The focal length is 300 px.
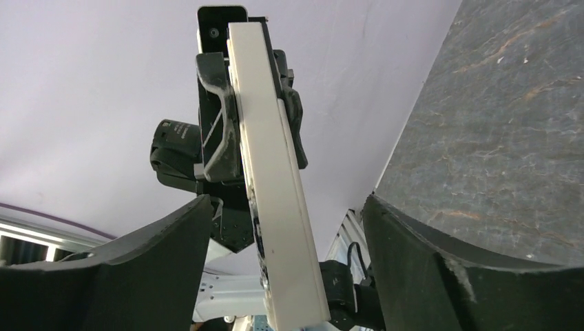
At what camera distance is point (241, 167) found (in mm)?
191

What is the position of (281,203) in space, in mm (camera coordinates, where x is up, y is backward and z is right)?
(-16, -125, -4)

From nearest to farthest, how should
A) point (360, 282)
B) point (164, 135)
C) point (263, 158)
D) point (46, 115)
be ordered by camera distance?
point (263, 158) → point (164, 135) → point (360, 282) → point (46, 115)

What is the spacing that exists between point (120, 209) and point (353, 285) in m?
0.58

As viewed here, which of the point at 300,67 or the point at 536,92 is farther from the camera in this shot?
the point at 300,67

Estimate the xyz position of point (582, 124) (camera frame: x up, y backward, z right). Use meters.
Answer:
(0.043, -0.301, 0.298)

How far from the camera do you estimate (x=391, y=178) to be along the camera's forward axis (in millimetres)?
628

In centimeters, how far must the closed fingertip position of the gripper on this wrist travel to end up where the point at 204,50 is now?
17.2

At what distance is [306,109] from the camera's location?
69.7 cm

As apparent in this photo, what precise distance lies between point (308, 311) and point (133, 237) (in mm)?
66

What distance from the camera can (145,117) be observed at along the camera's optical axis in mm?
668

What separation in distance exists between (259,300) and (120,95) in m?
0.53

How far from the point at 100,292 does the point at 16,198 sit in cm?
88.2

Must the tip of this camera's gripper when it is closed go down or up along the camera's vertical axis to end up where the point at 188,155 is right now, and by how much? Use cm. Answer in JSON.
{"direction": "up", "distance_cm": 2.7}

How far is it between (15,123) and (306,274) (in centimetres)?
82.2

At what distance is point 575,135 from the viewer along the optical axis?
304mm

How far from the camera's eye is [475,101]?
459mm

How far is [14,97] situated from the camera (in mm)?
634

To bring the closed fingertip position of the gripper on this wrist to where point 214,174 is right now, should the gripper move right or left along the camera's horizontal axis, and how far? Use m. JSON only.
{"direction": "left", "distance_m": 0.048}

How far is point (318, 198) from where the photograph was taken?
0.77 m

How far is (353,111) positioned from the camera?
0.71 m

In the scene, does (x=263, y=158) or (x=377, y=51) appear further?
(x=377, y=51)

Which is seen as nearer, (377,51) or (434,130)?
(434,130)

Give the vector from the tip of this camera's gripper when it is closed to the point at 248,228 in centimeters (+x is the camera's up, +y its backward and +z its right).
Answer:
(-5.2, -17.9, -4.5)

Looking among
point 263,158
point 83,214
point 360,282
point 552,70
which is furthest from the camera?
point 83,214

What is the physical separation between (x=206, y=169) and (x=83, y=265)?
12.9 cm

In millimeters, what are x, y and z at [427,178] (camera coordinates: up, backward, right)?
(-20, -512, 236)
